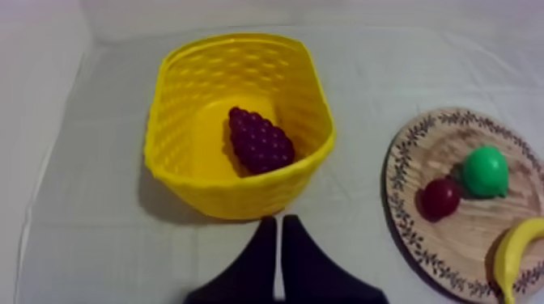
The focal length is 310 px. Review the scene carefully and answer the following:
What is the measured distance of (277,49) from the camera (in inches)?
16.49

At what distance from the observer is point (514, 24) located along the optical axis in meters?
0.59

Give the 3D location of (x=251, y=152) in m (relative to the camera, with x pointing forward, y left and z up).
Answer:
(0.369, 0.024, 0.003)

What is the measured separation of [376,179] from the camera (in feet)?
1.32

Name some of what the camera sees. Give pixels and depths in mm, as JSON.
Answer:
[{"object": "board", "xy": [461, 251], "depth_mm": 331}, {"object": "grapes", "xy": [258, 138], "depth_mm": 378}, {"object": "basket", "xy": [235, 198], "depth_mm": 295}]

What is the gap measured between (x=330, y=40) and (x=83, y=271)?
22.55 inches

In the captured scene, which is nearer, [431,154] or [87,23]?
[431,154]

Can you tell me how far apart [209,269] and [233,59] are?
0.28 m

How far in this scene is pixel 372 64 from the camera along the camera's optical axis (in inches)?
21.06

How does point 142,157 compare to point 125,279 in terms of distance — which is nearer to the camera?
point 125,279

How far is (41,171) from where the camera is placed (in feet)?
1.35

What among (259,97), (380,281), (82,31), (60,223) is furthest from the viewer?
(82,31)

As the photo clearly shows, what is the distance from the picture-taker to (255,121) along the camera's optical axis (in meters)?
0.40

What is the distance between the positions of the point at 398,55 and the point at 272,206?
41.1 centimetres

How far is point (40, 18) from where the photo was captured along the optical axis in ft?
1.30

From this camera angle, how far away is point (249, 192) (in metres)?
0.29

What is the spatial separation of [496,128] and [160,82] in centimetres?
53.1

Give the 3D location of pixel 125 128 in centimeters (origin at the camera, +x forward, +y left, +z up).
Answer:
(45.7, 23.0, 4.1)
